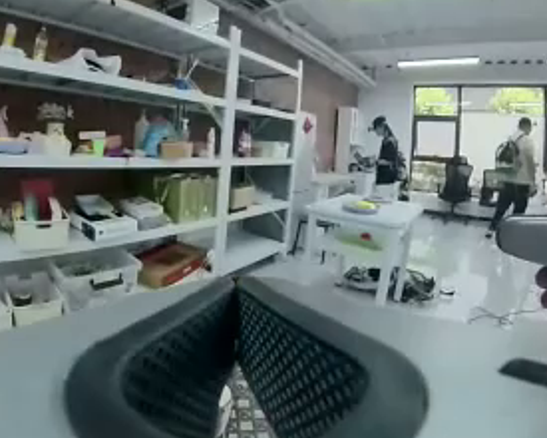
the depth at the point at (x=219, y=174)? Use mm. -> About 2072 mm from the camera.
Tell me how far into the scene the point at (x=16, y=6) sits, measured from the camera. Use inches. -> Looks like 40.1 in.
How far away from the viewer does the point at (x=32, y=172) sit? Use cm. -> 148.5 cm.
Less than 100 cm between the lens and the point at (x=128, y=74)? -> nope
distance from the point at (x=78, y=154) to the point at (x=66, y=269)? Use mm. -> Estimated: 631 mm.
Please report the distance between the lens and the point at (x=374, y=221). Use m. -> 1.729 m.
